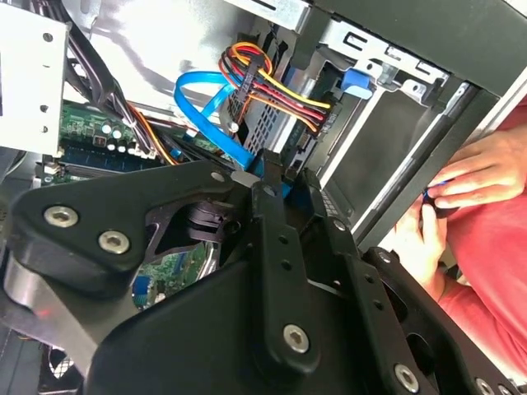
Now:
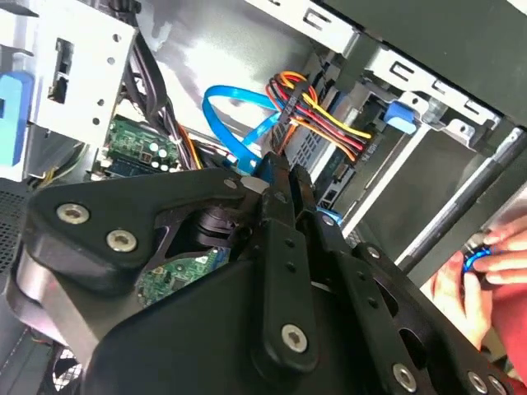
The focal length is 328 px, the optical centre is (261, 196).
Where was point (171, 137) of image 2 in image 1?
[125, 120]
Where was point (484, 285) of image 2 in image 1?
[438, 213]
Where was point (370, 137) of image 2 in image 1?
[329, 106]
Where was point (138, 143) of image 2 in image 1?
[88, 127]
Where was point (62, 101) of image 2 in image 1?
[1, 113]
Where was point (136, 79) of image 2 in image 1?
[73, 65]
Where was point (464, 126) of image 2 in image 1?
[416, 85]
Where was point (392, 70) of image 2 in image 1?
[346, 41]
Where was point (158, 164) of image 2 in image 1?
[114, 147]
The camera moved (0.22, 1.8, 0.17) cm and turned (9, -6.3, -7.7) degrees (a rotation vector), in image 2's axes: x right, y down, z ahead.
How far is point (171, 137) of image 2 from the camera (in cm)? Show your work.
Same point in image 1: (125, 120)
Lens distortion: small
Corrected for the turn = (125, 120) rotated by (-9, 6.3, 7.7) degrees = (176, 160)
Shift in y = 160 - 137 = 23 px
Pixels from centre = 160 - 196 = -36 px
Depth = (focal length × move down - pixels from centre × move ahead) / shift = (328 × 1.8 - (-36) × 0.17) / 23 = (590.4 - (-6.12)) / 23 = 596.52 / 23 = 25.9 cm
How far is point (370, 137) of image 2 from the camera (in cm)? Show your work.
Same point in image 1: (329, 106)
Lens distortion: small
Corrected for the turn = (329, 106) rotated by (-9, 6.3, 7.7) degrees = (373, 170)
Shift in y = 170 - 137 = 33 px
Pixels from centre = 170 - 196 = -26 px
Depth = (focal length × move down - pixels from centre × move ahead) / shift = (328 × 1.8 - (-26) × 0.17) / 33 = (590.4 - (-4.42)) / 33 = 594.82 / 33 = 18.0 cm
